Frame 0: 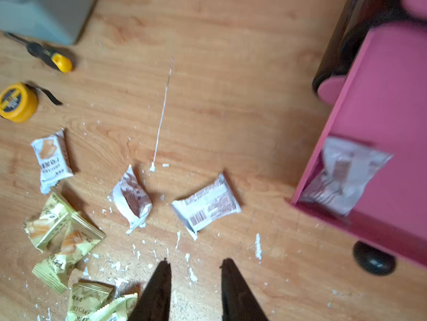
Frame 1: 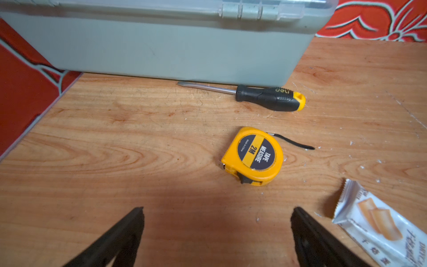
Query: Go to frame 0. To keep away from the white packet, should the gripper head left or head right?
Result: Right
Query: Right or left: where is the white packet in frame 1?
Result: Right
